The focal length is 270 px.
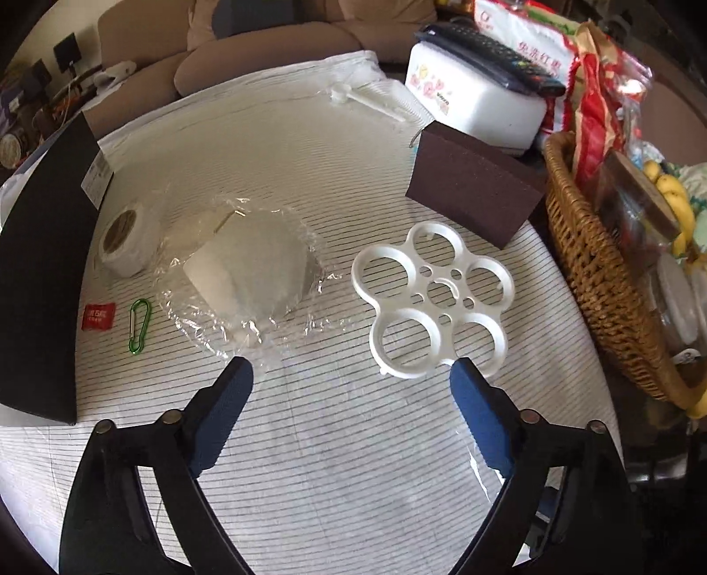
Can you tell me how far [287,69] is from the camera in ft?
1.07

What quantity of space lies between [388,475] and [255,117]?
386 mm

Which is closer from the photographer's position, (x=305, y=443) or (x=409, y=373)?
(x=305, y=443)

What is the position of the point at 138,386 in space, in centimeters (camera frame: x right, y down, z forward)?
(-14.8, 7.0, 13.7)

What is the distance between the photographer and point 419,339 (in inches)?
6.50

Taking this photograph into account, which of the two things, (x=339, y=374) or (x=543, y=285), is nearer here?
(x=339, y=374)

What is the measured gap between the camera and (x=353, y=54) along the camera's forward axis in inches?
12.70

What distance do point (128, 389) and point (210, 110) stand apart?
372 millimetres

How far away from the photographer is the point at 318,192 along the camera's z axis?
22.1cm

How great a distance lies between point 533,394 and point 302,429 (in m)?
0.15

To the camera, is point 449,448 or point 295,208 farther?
point 295,208

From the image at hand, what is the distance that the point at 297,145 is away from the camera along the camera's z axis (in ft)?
0.83

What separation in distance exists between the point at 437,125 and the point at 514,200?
3.07 inches

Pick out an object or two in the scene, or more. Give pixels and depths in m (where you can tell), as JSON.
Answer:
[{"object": "red sachet", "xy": [98, 316]}, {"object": "white box", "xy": [473, 102], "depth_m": 0.200}, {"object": "egg rack", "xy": [385, 308], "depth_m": 0.174}, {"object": "full wicker basket", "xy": [588, 274]}, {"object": "tape roll", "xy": [126, 239], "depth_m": 0.159}, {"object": "brown sponge block", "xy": [473, 190], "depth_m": 0.179}]

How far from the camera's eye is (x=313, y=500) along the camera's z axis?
0.12m

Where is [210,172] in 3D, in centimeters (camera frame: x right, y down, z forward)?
(-14.4, -11.5, 23.5)

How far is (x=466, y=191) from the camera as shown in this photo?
0.599 ft

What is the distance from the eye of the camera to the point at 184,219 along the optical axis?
20.5 centimetres
